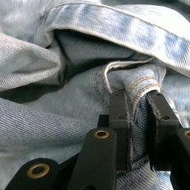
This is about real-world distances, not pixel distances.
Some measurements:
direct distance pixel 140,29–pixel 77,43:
48 millimeters.
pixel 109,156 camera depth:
60 millimeters.
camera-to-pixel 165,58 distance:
102 millimeters.
